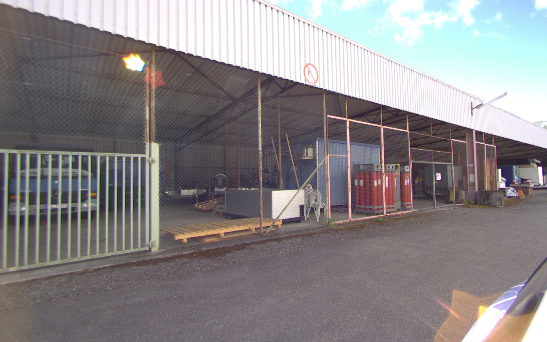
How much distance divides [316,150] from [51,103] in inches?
454

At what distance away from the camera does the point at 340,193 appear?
1151 centimetres

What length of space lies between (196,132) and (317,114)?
26.8ft

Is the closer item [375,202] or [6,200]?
[6,200]

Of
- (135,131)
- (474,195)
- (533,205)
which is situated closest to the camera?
(533,205)

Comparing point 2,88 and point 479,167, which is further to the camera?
point 479,167

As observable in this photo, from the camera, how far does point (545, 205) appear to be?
44.6 feet

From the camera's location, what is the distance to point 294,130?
20217mm

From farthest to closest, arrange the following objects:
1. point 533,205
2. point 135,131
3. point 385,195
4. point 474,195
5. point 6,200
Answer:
point 135,131 > point 474,195 > point 533,205 > point 385,195 > point 6,200

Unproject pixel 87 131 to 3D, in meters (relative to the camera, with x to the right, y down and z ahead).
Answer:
(-10.74, -2.07, 16.67)

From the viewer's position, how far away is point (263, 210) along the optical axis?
27.3ft

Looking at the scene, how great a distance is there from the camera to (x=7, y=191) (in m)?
4.24

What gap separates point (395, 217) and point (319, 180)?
2.88 metres

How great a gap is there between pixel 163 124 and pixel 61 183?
1262cm

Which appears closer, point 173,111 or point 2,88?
point 2,88

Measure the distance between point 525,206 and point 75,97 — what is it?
20.5 meters

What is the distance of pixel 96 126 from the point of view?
1588cm

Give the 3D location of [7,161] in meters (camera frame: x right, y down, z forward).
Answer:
(-3.92, -0.09, 4.23)

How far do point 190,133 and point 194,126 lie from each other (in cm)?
62

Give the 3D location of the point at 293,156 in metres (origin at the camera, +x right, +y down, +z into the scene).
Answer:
(0.99, -0.47, 11.88)

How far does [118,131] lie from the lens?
1724 cm

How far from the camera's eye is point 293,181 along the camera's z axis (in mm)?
11868

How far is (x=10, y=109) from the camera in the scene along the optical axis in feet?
41.2
